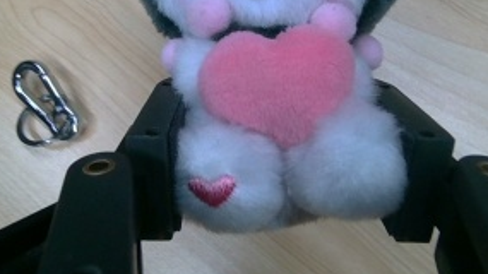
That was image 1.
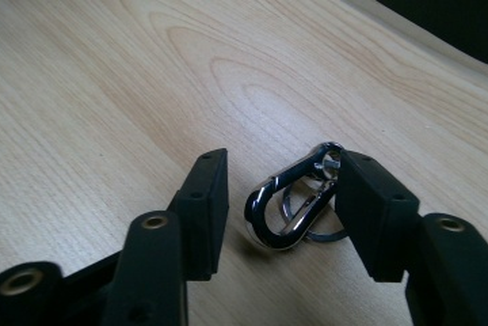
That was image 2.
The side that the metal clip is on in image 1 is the left.
